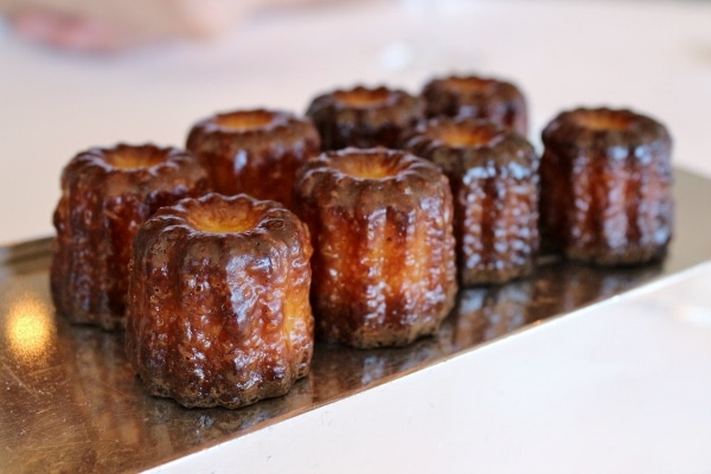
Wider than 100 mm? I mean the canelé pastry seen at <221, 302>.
no
